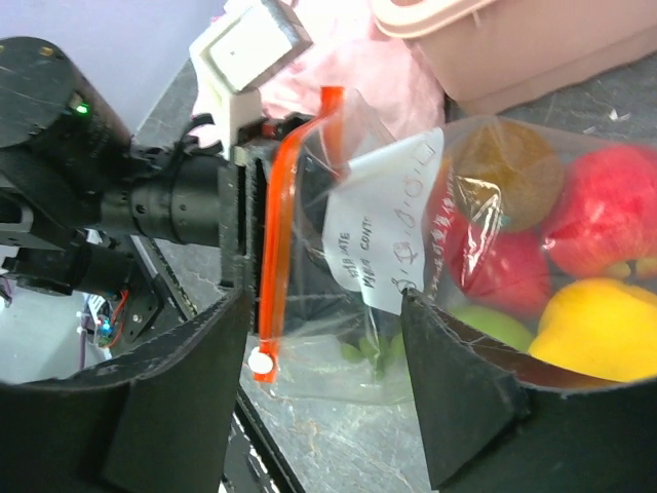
Prompt: If the yellow fruit @ (x=598, y=324) were pushed straight toward the white label @ (x=373, y=240), which way would it move from the camera's view, right or left?
Response: Left.

Prompt: To slide the white label @ (x=373, y=240) until it touches the yellow fruit @ (x=598, y=324), which way, left or right, must the white label @ (x=373, y=240) be pushed as seen in the image?
Response: Right.

